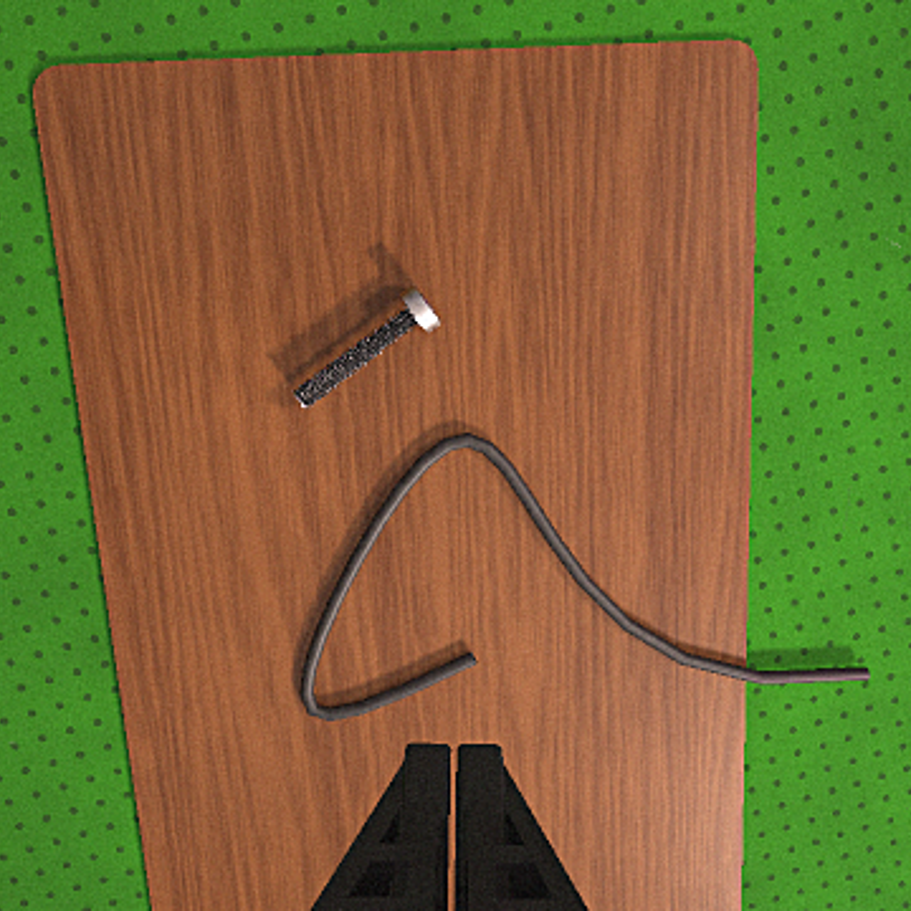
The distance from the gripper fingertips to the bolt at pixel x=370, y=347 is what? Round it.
16 centimetres

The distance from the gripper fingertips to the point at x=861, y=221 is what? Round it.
24 centimetres

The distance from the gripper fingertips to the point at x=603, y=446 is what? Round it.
17 centimetres

